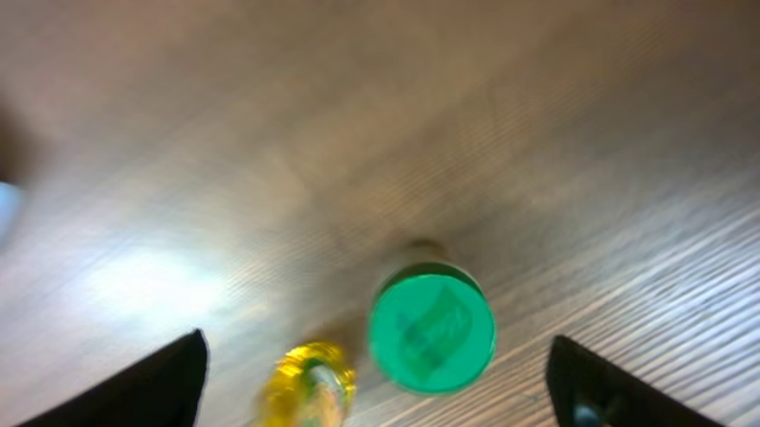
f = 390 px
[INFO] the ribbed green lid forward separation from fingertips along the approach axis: 0.087 m
